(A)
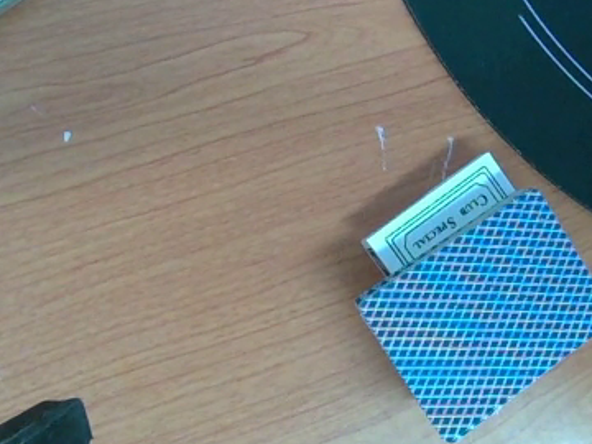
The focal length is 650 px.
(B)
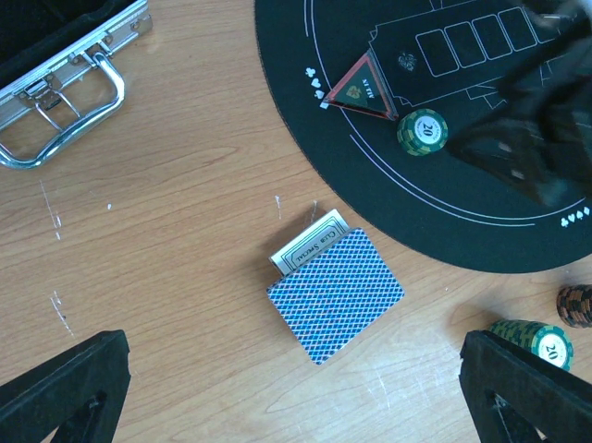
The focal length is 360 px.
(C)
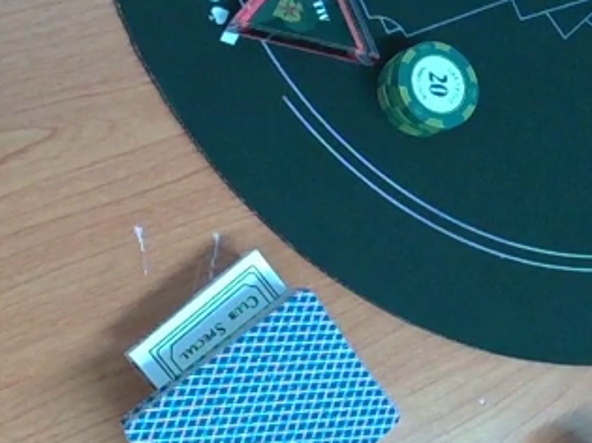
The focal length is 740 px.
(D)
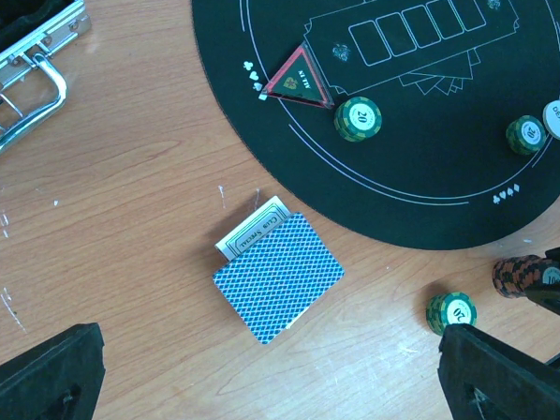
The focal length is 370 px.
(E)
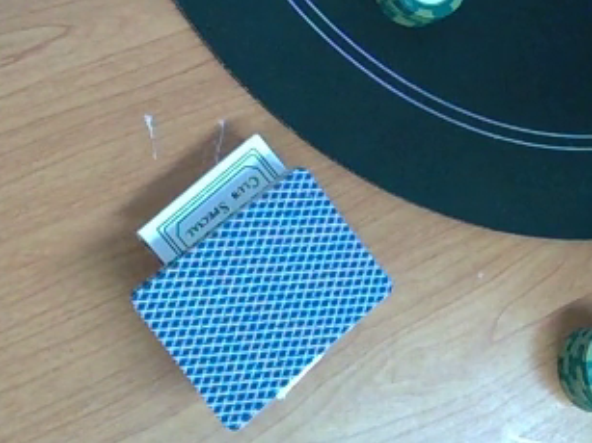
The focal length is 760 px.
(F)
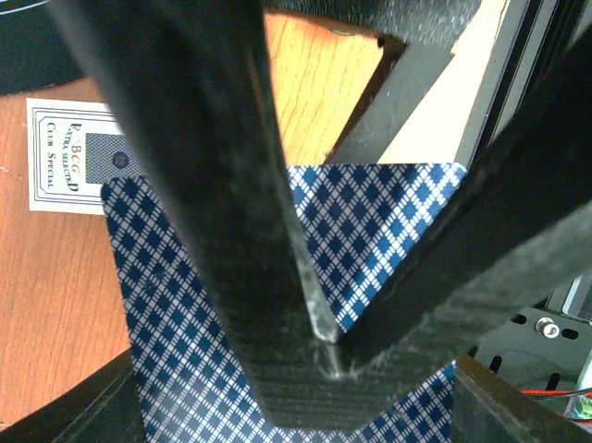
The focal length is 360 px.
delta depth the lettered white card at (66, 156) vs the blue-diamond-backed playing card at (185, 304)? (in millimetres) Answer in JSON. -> {"estimate_mm": 140}
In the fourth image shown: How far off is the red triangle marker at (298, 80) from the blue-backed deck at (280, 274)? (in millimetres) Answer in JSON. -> {"estimate_mm": 185}
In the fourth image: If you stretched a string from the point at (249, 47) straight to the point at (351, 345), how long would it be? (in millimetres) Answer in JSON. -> {"estimate_mm": 288}
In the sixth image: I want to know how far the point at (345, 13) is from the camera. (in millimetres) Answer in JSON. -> {"estimate_mm": 81}
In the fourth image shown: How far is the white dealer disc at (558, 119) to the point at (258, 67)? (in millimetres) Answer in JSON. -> {"estimate_mm": 353}
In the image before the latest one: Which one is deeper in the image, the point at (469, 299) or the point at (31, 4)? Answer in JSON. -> {"estimate": "point at (469, 299)"}
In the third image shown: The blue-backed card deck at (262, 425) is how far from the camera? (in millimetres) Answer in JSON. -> {"estimate_mm": 258}
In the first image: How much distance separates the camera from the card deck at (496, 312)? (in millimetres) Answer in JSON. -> {"estimate_mm": 239}
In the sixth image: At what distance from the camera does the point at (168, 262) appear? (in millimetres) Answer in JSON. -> {"estimate_mm": 64}
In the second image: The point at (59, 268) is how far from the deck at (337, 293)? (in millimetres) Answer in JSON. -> {"estimate_mm": 201}
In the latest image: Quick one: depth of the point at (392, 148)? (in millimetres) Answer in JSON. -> {"estimate_mm": 222}
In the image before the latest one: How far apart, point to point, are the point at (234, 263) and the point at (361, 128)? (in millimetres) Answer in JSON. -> {"estimate_mm": 100}
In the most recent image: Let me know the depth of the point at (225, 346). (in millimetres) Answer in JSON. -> {"estimate_mm": 68}
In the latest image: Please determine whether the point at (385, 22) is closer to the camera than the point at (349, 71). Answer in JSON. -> {"estimate": true}
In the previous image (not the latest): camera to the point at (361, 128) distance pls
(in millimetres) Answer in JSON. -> {"estimate_mm": 351}
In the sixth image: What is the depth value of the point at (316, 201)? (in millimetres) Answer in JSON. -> {"estimate_mm": 64}
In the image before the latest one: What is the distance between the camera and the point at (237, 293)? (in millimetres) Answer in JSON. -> {"estimate_mm": 292}
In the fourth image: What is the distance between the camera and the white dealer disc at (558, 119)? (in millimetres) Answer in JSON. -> {"estimate_mm": 430}
